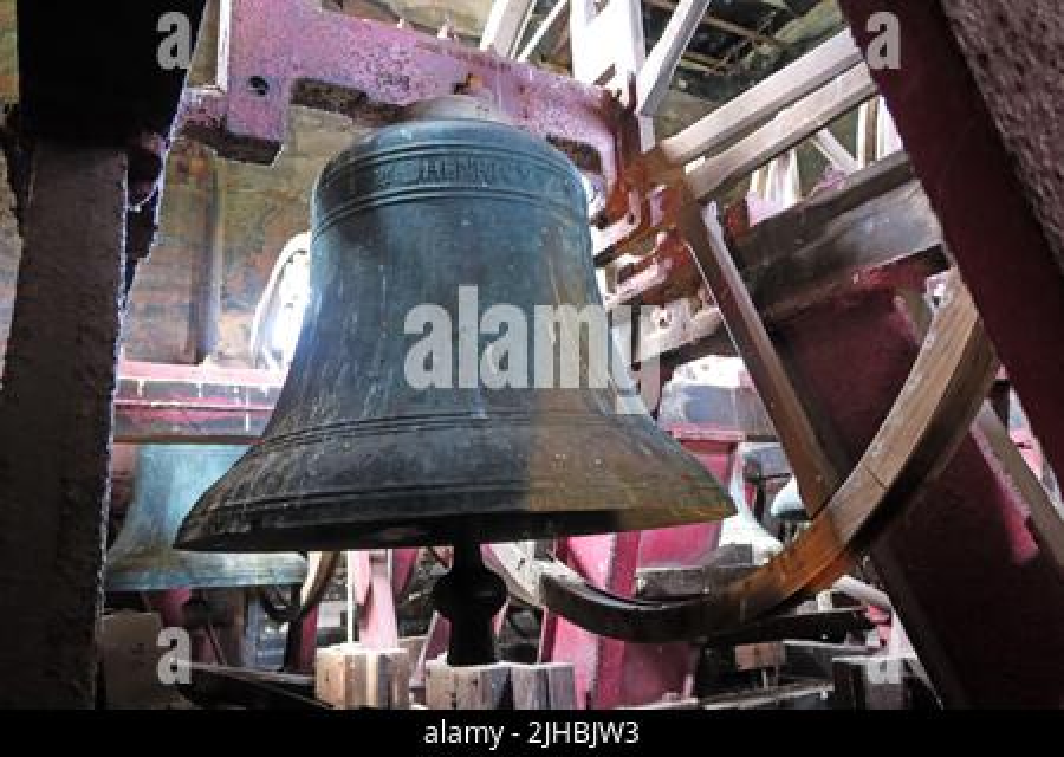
Is the large bronze bell at x=462, y=426 nearer than 4.3 m to the camera or not? Yes or no? -> yes
The bell mouth rim at x=455, y=528 is how far from the camera? Measure in m. -> Maybe 2.11 m.
distance from camera to the wooden beam at x=760, y=358? Measure in m. -> It's about 2.37 m away.
